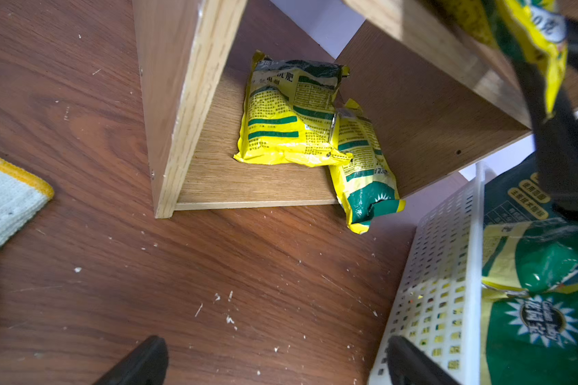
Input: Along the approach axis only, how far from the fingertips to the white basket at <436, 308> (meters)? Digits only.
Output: 0.071
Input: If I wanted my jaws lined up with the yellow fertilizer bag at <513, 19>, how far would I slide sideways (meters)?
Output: right 0.083
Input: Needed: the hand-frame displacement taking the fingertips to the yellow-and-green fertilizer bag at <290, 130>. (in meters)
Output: right 0.016 / up 0.048 / forward 0.157
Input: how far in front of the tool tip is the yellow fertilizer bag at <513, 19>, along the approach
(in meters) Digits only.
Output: 0.035
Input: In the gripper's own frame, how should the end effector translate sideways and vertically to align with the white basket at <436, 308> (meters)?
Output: right 0.136 / down 0.072
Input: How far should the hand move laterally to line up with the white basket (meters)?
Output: right 0.136
